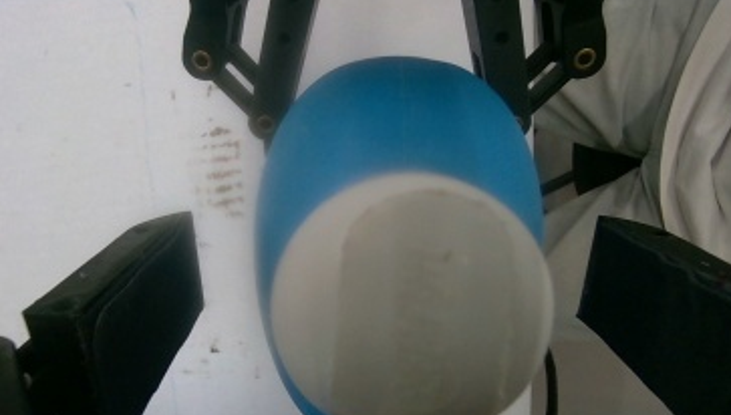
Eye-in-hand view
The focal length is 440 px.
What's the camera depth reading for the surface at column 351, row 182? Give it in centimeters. 5.3 cm
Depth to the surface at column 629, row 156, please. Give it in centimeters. 53.4 cm
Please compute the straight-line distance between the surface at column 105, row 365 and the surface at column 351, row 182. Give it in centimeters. 5.9 cm
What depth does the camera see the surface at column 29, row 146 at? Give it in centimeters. 35.5 cm
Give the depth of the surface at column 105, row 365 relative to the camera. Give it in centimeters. 7.5 cm
